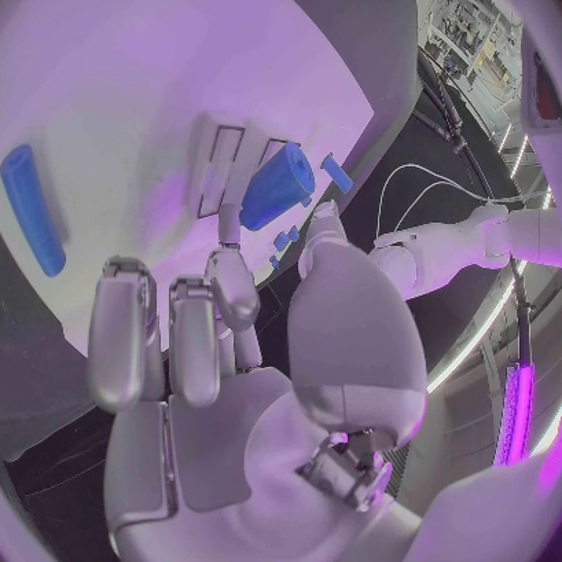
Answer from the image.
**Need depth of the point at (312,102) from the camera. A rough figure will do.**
12 cm.

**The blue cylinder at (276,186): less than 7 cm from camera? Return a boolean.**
False

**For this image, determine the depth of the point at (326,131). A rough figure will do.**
17 cm.

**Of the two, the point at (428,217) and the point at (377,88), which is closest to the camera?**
The point at (377,88).

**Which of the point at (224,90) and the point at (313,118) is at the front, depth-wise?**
The point at (224,90).

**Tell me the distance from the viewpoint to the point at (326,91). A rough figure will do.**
13 cm.

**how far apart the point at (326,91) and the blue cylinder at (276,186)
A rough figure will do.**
9 cm.

